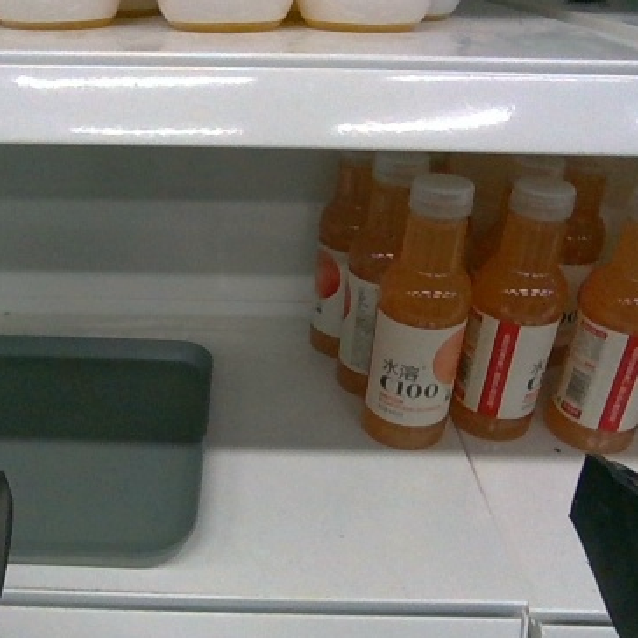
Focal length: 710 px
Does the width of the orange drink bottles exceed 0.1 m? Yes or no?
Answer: No
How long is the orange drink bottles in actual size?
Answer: The maximum extent of the orange drink bottles is roughly 0.194 m.
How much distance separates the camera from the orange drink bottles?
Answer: Measured from the camera, the orange drink bottles is 0.482 m away.
